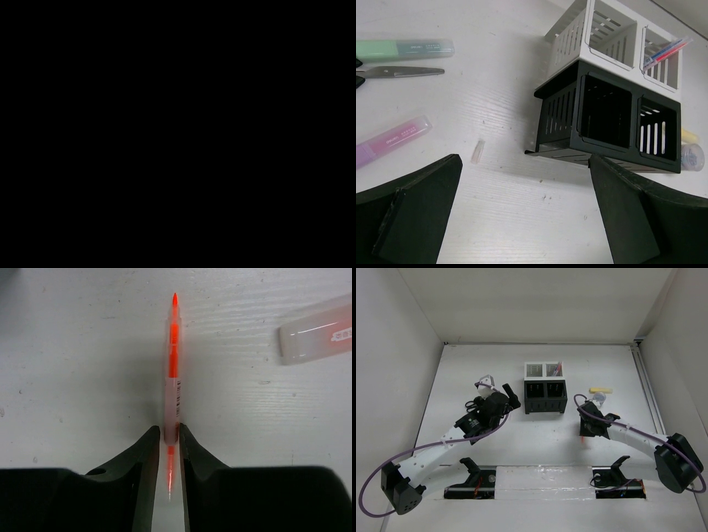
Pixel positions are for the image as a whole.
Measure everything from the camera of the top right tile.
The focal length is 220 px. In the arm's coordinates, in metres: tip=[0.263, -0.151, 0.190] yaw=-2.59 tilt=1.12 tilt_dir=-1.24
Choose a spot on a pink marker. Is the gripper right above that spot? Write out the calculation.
Pink marker: at (392, 143)
Spot straight below the gripper: (477, 167)
Error right in the picture: about -0.108 m
Error up in the picture: about 0.027 m
Picture right, in the arm's axes = (cos(yaw), sin(yaw)) = (cos(-2.59), sin(-2.59)) = (-0.852, -0.524)
Picture up, in the arm's axes = (-sin(yaw), cos(yaw)) = (0.524, -0.852)
Move = error right * picture right + error up * picture up = -0.108 * (-0.852, -0.524) + 0.027 * (0.524, -0.852) = (0.106, 0.034) m
Target = tip + move = (0.263, -0.151) + (0.106, 0.034) = (0.369, -0.117) m
Length of the move = sqrt(0.106^2 + 0.034^2) = 0.111 m
Lined up (within 0.02 m)? 0.111 >= 0.02, so no
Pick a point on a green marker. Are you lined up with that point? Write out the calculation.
Green marker: at (405, 49)
Spot straight below the gripper: (477, 167)
Error right in the picture: about -0.103 m
Error up in the picture: about 0.151 m
Picture right, in the arm's axes = (cos(yaw), sin(yaw)) = (cos(-2.59), sin(-2.59)) = (-0.852, -0.524)
Picture up, in the arm's axes = (-sin(yaw), cos(yaw)) = (0.524, -0.852)
Move = error right * picture right + error up * picture up = -0.103 * (-0.852, -0.524) + 0.151 * (0.524, -0.852) = (0.167, -0.075) m
Target = tip + move = (0.263, -0.151) + (0.167, -0.075) = (0.430, -0.226) m
Length of the move = sqrt(0.167^2 + (-0.075)^2) = 0.183 m
Lined up (within 0.02 m)? 0.183 >= 0.02, so no
